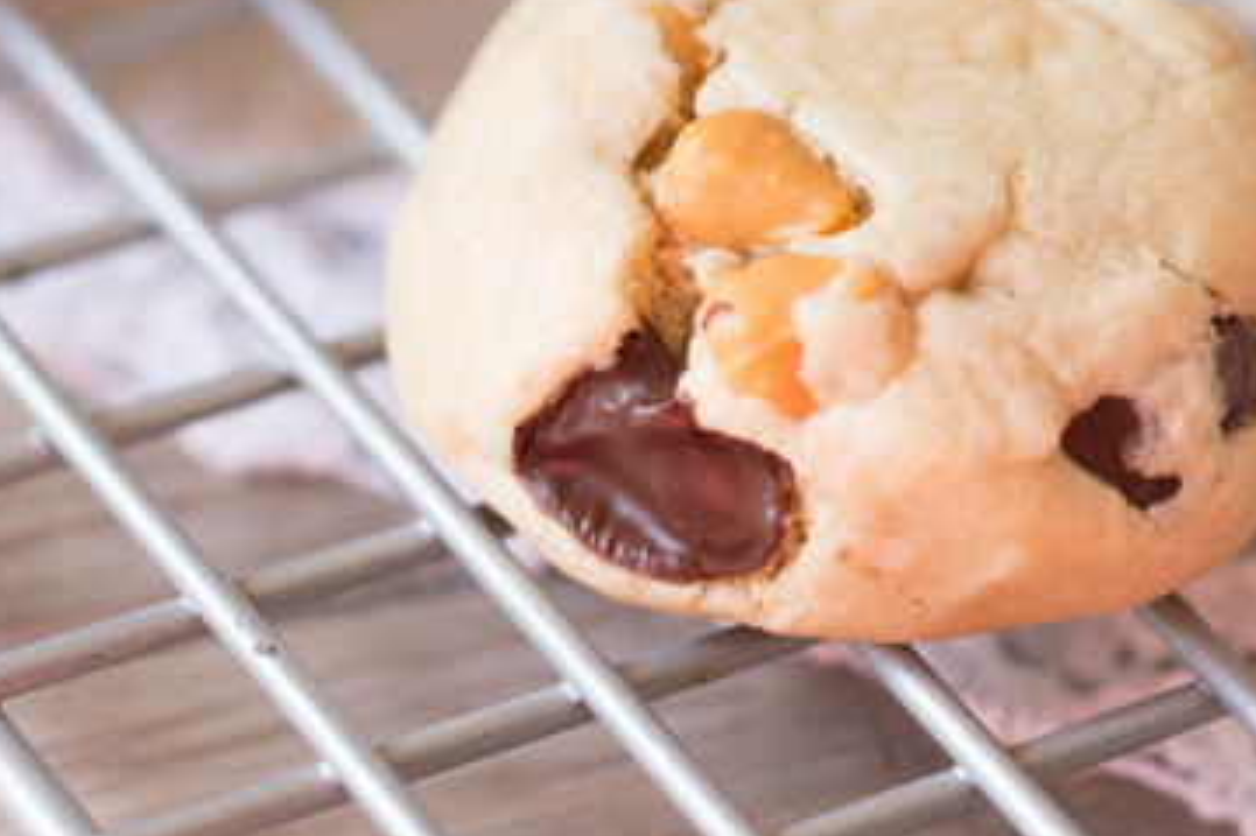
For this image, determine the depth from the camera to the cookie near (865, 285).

Close to 25.1 centimeters.

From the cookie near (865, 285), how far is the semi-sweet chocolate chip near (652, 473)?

Looks like 1.4 centimeters.

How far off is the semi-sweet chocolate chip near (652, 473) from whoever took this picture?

That's 25.1 centimeters.

